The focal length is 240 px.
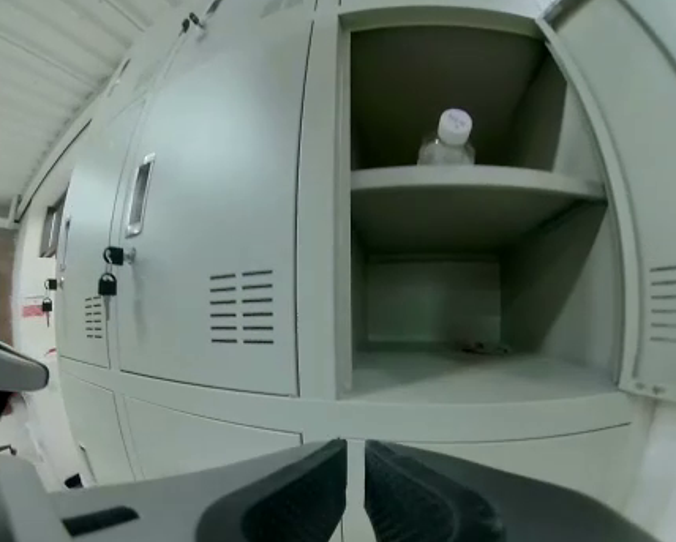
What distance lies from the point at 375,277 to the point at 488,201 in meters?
0.352

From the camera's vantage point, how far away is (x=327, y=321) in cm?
17.1

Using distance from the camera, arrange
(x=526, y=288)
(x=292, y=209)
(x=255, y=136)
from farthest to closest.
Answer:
(x=526, y=288) → (x=255, y=136) → (x=292, y=209)

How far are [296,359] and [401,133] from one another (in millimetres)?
495

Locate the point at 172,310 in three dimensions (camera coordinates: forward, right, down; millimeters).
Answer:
(214, -166, 33)

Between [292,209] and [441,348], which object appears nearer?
[292,209]

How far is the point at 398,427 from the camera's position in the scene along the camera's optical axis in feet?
0.469

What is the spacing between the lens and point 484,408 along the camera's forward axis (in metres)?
0.131

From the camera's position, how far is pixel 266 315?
185mm

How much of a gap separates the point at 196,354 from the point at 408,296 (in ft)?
1.511

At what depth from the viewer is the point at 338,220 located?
0.620ft

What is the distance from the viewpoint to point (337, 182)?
0.193 m

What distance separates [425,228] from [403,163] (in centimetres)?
30.7

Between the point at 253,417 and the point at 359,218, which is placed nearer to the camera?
the point at 253,417

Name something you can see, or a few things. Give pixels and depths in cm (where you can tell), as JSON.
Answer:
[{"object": "capped clear bottle", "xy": [449, 138]}, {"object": "shelf", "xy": [471, 185], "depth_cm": 21.9}]

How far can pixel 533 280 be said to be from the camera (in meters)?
0.349

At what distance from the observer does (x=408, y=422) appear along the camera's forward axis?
0.467 ft

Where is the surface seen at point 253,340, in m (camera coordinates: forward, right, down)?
(0.184, -0.070, 0.055)
